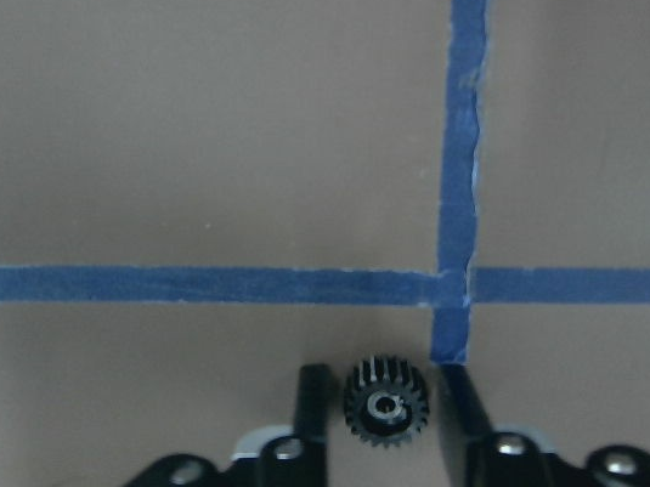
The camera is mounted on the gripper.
Question: What's the distance to the small black toothed gear @ (386, 396) from the camera position? I need it in cm. Roughly is fine. Answer in a sentence.
Answer: The depth is 15cm.

Question: I'd like to know the width of the small black toothed gear @ (386, 396). I need it in cm. Roughly is fine. Tell me briefly.
Answer: Close to 2cm.

